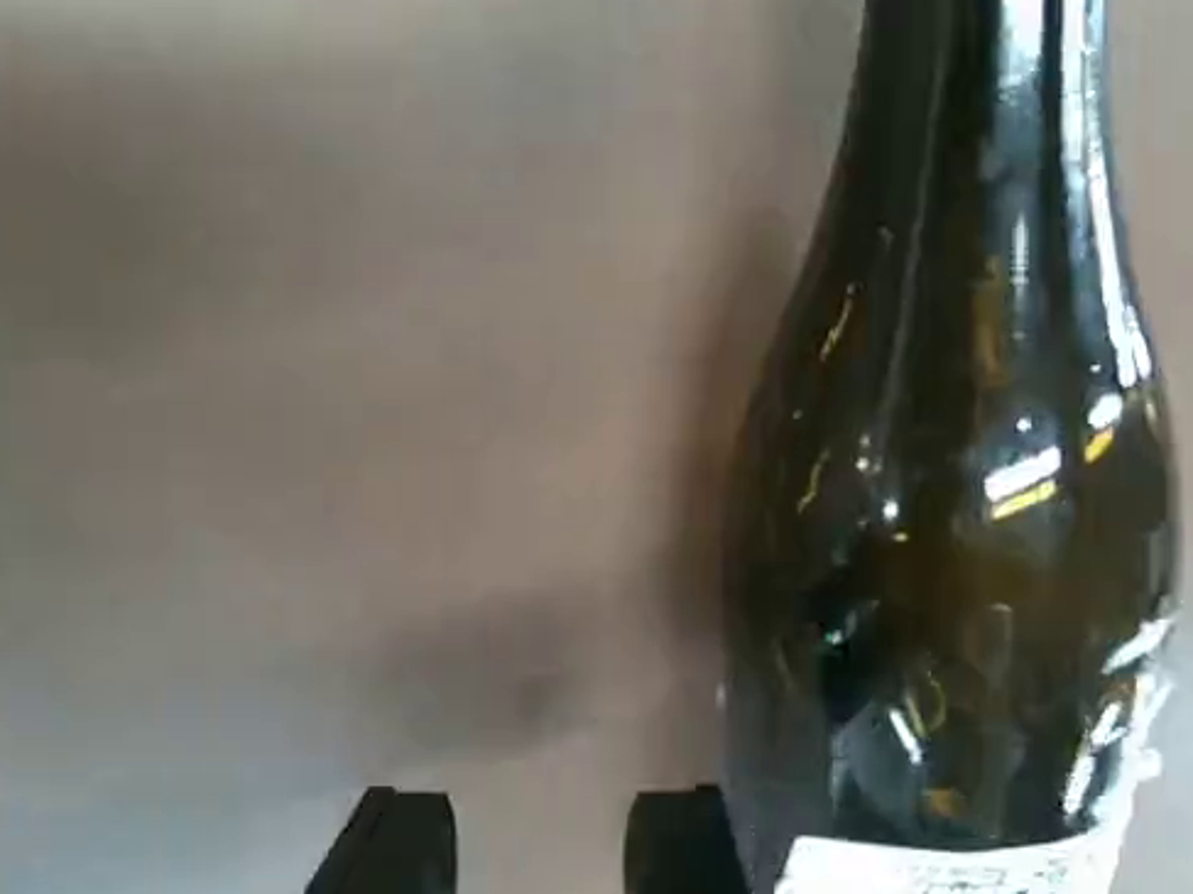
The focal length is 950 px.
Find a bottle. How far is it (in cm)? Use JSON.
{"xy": [954, 540], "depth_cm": 15.2}
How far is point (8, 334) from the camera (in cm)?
13.8
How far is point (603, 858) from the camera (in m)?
0.245
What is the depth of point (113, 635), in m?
0.164
